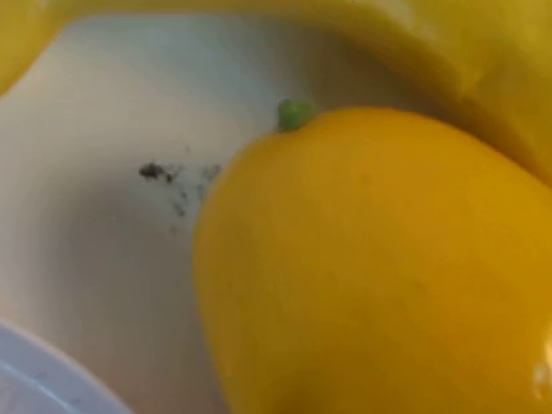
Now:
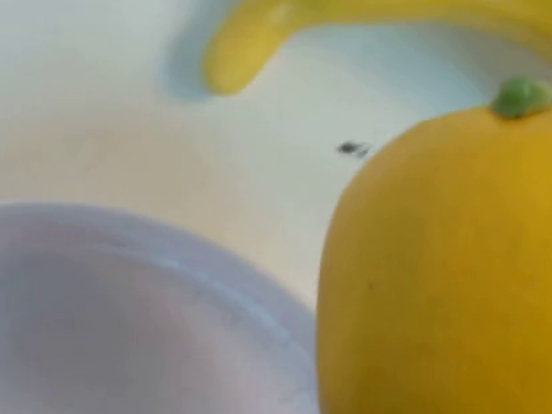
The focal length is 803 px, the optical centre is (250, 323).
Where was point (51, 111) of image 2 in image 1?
out of view
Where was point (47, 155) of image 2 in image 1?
out of view
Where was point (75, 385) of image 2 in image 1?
out of view
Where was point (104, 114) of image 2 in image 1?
out of view
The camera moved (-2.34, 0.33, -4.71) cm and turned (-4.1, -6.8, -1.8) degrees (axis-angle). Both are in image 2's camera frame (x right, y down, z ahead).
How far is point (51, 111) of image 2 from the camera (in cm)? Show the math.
Same point in image 1: out of view, so can't triangulate
Estimated depth ≈ 20.9 cm
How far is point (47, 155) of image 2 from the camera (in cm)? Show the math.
Same point in image 1: out of view, so can't triangulate
Estimated depth ≈ 20.9 cm
